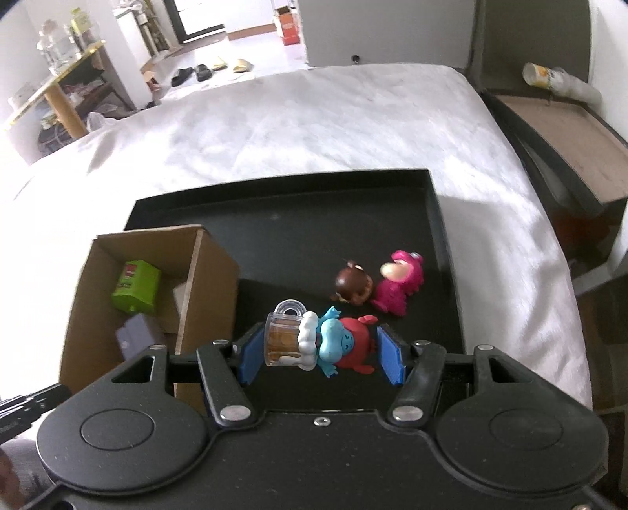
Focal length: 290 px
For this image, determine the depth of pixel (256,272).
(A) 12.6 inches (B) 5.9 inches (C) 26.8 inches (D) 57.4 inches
(A)
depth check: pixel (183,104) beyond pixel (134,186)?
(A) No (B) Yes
(B)
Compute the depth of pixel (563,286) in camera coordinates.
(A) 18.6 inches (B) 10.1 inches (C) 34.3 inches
(B)
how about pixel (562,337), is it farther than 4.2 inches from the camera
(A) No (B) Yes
(B)
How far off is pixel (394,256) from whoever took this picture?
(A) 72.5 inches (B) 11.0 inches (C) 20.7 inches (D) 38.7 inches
(B)
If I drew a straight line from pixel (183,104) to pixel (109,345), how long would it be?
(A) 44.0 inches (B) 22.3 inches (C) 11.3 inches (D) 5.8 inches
(B)
